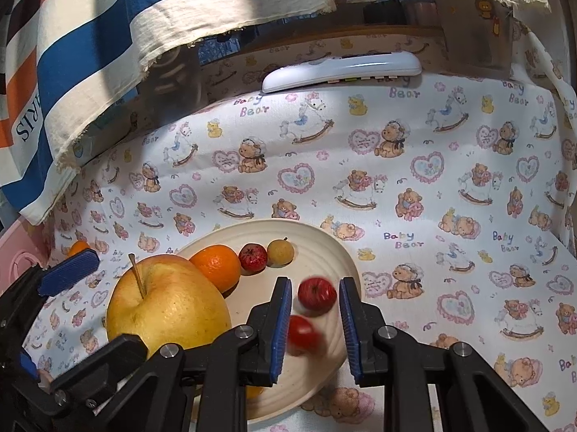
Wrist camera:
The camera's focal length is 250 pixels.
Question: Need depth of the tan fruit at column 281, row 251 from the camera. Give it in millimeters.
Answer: About 215 millimeters from the camera.

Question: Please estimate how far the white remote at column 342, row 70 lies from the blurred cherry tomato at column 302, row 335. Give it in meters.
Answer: roughly 0.198 meters

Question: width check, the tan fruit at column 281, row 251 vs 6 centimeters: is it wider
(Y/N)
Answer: N.

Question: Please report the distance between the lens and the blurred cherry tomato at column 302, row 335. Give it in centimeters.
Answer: That's 14.3 centimeters.

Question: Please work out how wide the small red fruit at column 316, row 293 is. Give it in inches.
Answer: Around 1.1 inches, I'd say.

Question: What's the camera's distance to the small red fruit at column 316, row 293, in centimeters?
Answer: Looks like 16.7 centimeters.

